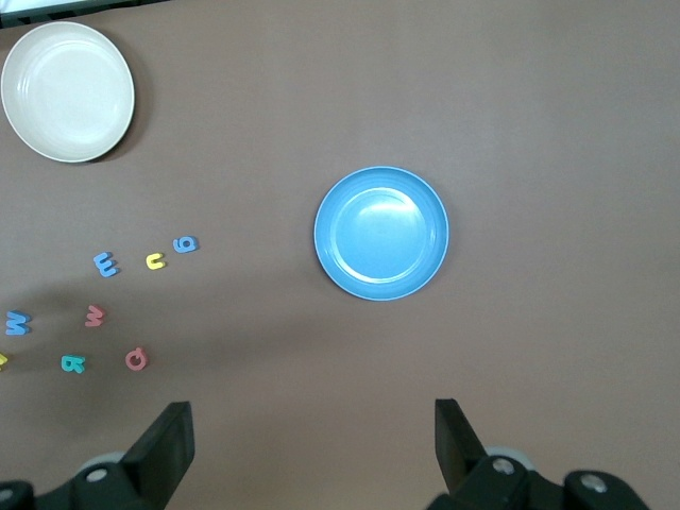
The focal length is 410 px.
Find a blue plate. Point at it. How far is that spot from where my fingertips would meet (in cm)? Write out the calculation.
Where the fingertips would meet: pixel (315, 406), depth ≈ 16.4 cm
Blue plate: pixel (380, 227), depth ≈ 62.0 cm
Ahead = object depth − fingertip depth = 62.0 − 16.4 = 45.6 cm
Right of the fingertips ≈ 6.9 cm
Down from the fingertips ≈ -10.3 cm
Distance = √(ahead² + right² + down²) = √(45.6² + 6.9² + (-10.3)²) = 47.3 cm
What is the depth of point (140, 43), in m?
0.607
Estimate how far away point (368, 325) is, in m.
0.642
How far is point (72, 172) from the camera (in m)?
0.631
